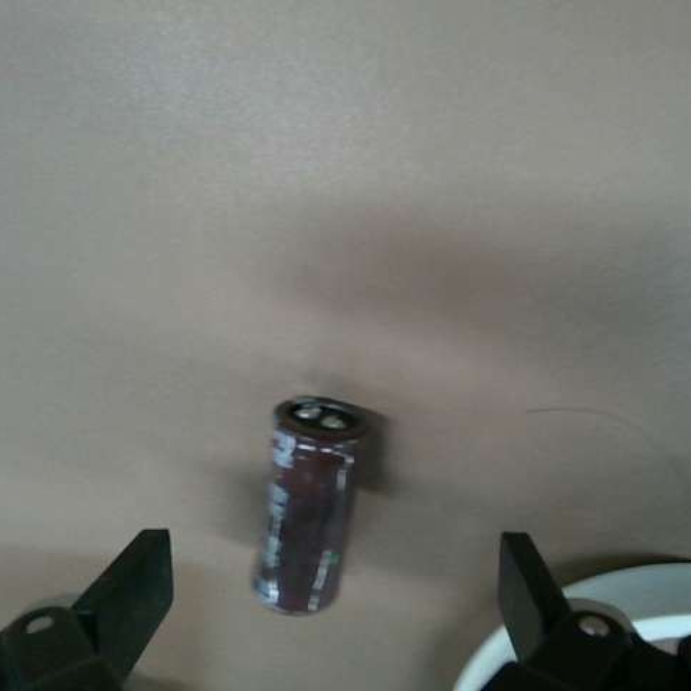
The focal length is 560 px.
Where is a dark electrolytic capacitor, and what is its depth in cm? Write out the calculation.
Location: (318, 432)
Endpoints: (297, 613), (324, 399)
Apparent span = √((324 − 297)² + (613 − 399)²) = 216 px
True span ≈ 6.7 cm
Distance from the camera = focal length × true span ÷ apparent span = 560 × 6.7 ÷ 216 = 17.4 cm
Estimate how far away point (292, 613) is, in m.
0.173
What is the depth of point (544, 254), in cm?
16.3
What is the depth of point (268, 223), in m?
0.169
